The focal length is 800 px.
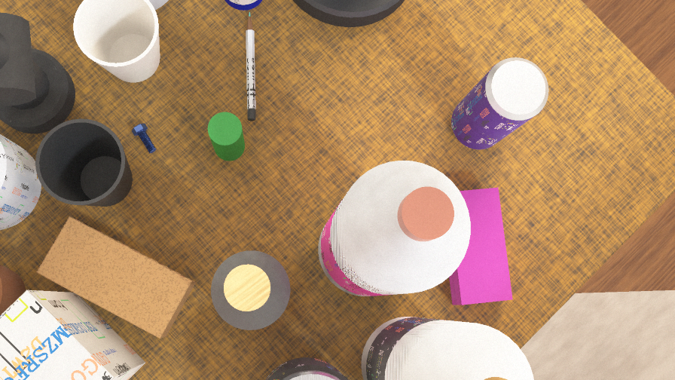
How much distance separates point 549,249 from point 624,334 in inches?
19.76

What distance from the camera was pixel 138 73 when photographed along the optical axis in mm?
724

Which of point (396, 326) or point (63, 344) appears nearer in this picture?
point (63, 344)

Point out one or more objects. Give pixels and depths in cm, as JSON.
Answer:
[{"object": "box", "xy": [116, 277], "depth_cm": 69.4}, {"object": "pencil", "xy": [250, 71], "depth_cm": 76.4}, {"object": "cup", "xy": [120, 36], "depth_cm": 76.0}, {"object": "bottle", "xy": [250, 290], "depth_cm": 51.5}]

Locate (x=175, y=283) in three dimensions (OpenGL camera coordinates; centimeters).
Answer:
(-14.2, -8.1, -69.8)

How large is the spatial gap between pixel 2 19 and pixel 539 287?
527mm

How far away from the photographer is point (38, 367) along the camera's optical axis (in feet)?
1.886

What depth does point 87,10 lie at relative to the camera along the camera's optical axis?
687 millimetres

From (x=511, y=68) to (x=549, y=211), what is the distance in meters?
0.184

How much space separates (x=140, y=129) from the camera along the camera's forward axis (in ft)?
2.438

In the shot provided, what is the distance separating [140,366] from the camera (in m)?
0.708

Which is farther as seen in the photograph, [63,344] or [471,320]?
[471,320]

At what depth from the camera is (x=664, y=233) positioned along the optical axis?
1689 millimetres

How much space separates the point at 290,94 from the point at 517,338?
1.040ft

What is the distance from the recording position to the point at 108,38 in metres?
0.746

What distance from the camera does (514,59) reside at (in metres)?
0.656

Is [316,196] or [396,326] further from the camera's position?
[316,196]

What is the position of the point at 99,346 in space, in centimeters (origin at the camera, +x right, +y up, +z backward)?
(-18.6, -12.2, -62.5)
